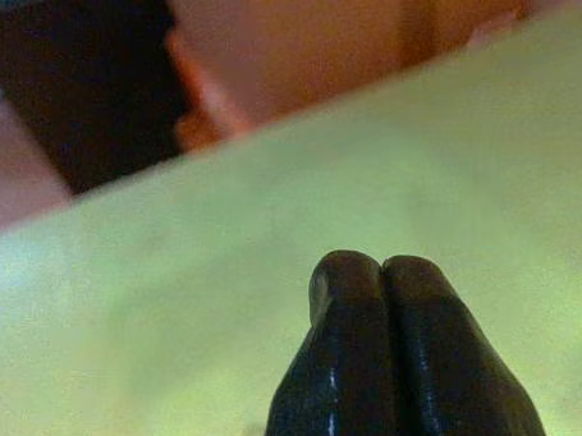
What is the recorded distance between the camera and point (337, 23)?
0.458m

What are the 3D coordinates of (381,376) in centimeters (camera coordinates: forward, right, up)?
(6.1, 1.1, -1.9)

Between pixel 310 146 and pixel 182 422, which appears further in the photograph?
pixel 310 146

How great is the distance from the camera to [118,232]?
0.391 meters

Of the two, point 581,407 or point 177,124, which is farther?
point 177,124

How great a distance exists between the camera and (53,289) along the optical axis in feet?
1.185

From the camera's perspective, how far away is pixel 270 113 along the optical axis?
0.512 m

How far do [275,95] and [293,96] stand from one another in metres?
0.018

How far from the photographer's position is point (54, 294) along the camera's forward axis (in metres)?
0.358

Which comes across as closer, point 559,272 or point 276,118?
point 559,272

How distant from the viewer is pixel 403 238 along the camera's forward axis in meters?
0.337

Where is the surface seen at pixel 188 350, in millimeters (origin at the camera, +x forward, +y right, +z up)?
(305, -58, -78)

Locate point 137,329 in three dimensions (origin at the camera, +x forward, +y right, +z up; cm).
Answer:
(32.4, -9.2, -6.9)

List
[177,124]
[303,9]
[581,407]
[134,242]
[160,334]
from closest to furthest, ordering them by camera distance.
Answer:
[581,407] → [160,334] → [134,242] → [303,9] → [177,124]

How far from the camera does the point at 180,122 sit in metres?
0.887

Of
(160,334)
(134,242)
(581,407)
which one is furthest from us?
(134,242)

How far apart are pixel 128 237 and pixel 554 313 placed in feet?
0.946

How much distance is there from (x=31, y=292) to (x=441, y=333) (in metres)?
0.356

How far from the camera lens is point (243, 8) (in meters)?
0.445

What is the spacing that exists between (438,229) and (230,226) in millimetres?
145

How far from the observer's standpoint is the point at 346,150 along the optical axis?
1.355 ft

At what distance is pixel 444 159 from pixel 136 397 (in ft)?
0.871

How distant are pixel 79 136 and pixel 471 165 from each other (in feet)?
2.221
